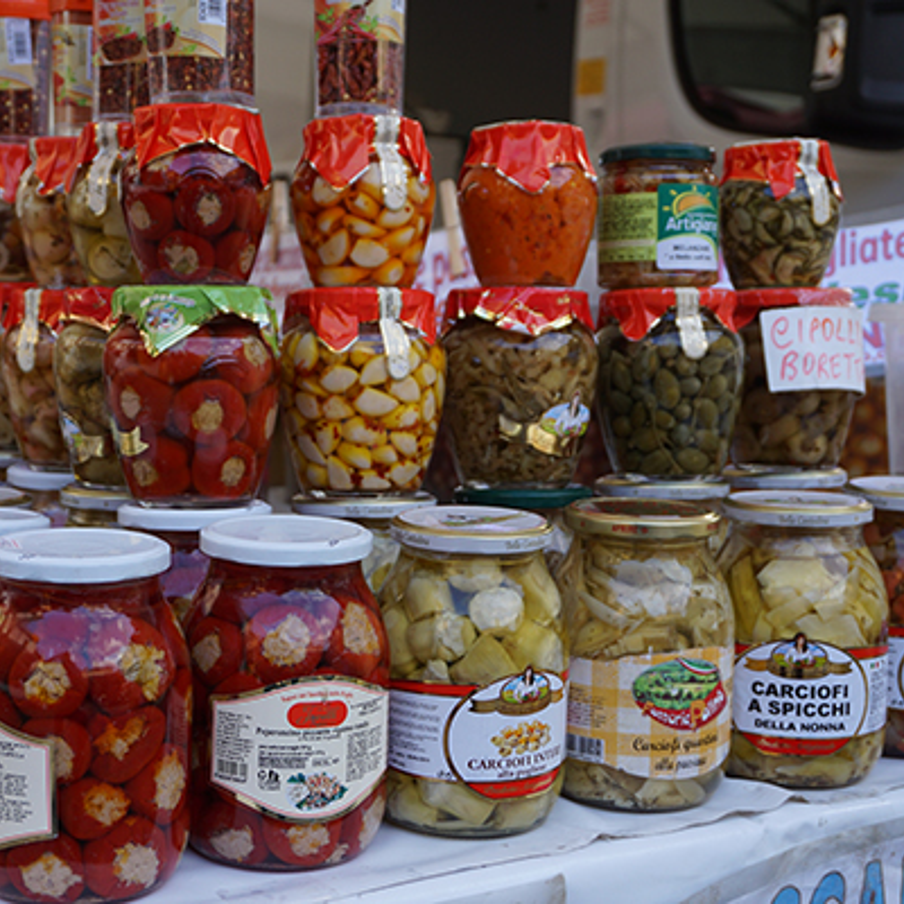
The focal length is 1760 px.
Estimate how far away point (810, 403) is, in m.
1.39
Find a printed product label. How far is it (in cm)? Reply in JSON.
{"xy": [482, 733], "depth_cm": 105.9}
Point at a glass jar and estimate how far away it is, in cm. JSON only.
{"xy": [77, 722], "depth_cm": 95.9}
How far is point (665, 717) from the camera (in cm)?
109.9
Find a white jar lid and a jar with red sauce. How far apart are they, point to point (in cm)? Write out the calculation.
White jar lid: at (77, 554), depth ≈ 98.8 cm
Jar with red sauce: at (297, 688), depth ≈ 100.3 cm
Offset across the image ≈ 14.4 cm
Depth offset = 100.3 - 98.8 = 1.5 cm
Distance = √(offset across the image² + depth offset²) = √(14.4² + 1.5²) = 14.5 cm
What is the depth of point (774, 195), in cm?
138.9
